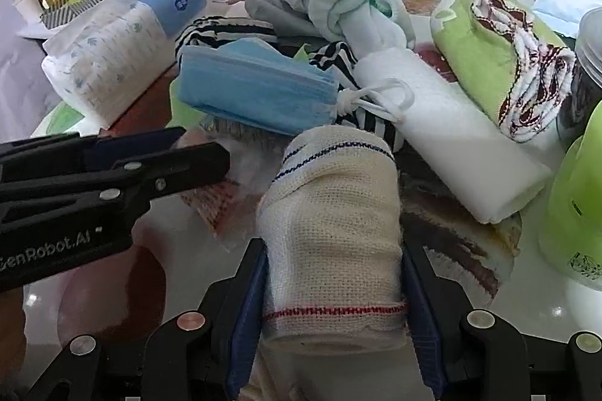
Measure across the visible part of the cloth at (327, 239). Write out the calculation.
Physical size ≈ 4.0 cm
Edge pixels: (265, 243), (400, 236)
Size in pixels = √((400 − 265)² + (243 − 236)²) = 135 px
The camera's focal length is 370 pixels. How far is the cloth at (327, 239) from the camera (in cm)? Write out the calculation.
Distance = focal length × physical size ÷ size in pixels = 370 × 4.0 ÷ 135 = 11.0 cm
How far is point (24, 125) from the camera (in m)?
0.839
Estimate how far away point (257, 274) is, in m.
0.097
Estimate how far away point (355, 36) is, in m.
0.207
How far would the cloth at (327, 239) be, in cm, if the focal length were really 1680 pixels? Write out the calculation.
Distance = focal length × physical size ÷ size in pixels = 1680 × 4.0 ÷ 135 = 49.8 cm
